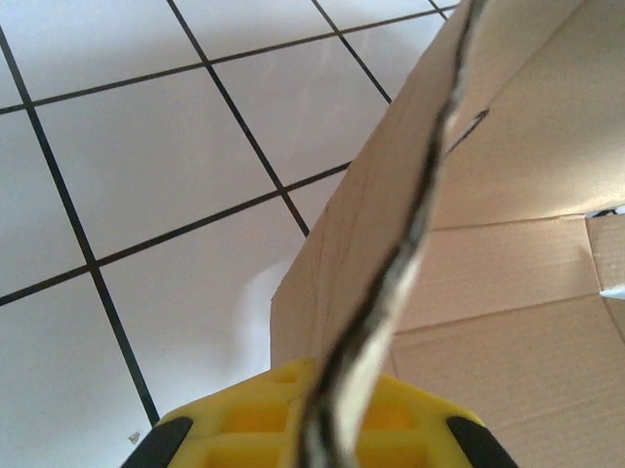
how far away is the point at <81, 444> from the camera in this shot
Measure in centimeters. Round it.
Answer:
15
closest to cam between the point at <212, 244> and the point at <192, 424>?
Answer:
point at <192, 424>
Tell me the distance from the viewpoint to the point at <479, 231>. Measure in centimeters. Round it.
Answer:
22
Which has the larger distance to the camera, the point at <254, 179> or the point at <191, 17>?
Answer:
point at <191, 17>
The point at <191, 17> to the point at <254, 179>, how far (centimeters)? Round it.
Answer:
13
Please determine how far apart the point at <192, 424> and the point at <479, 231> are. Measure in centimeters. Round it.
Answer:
20
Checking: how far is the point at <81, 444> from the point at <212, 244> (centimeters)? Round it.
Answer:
10
